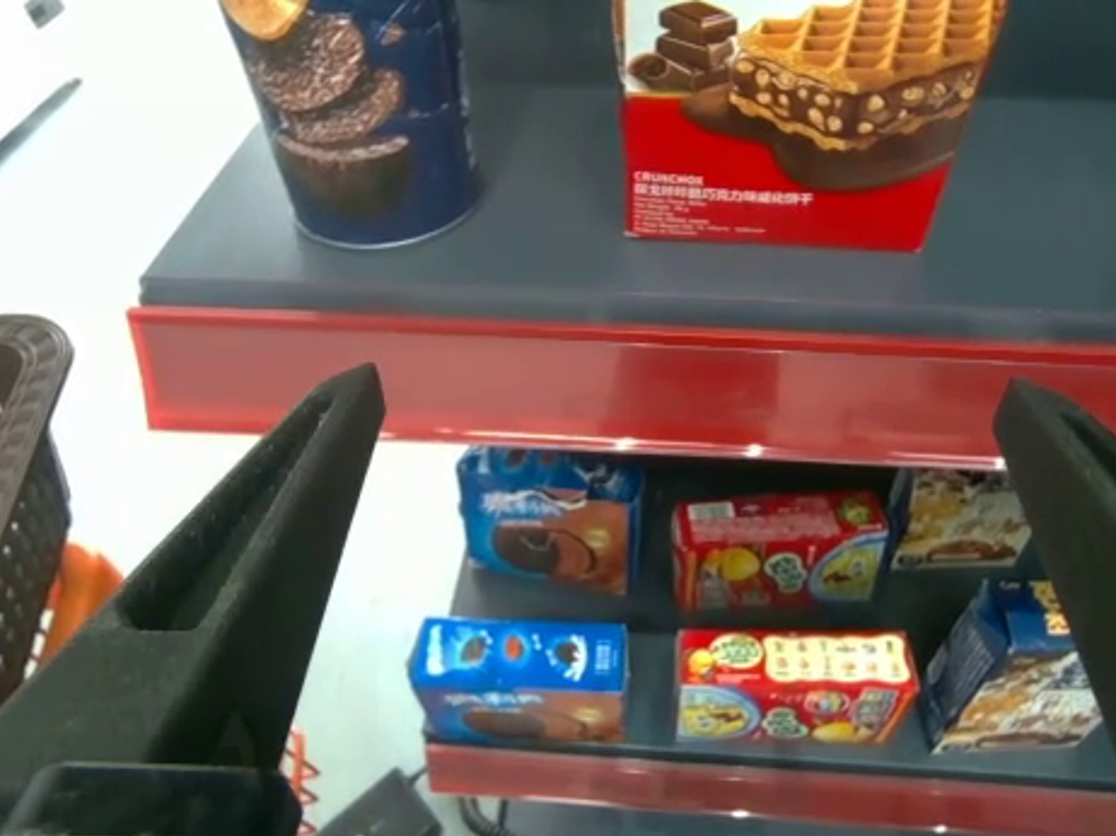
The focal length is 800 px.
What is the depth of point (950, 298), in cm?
24.1
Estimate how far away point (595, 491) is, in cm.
57.6
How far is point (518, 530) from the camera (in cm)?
60.9
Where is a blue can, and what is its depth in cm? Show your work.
Pixel: (363, 122)
Opposite edges: (266, 128), (462, 102)
Size in pixels = √((462 - 266)² + (128 - 102)²) = 198 px
True size ≈ 6.0 cm
Depth = focal length · true size / size in pixels = 800 · 6.0 / 198 = 24.2 cm
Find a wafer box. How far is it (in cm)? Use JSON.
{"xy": [810, 122], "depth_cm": 22.8}
